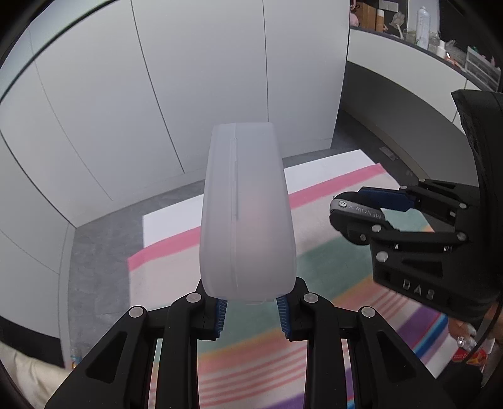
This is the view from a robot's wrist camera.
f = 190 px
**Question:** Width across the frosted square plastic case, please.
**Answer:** The physical width of the frosted square plastic case comes out to 3.4 cm.

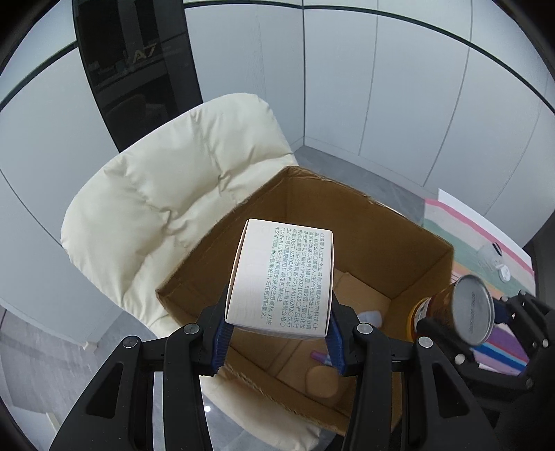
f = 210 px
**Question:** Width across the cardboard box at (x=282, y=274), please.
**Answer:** The physical width of the cardboard box at (x=282, y=274) comes out to 4.3 cm.

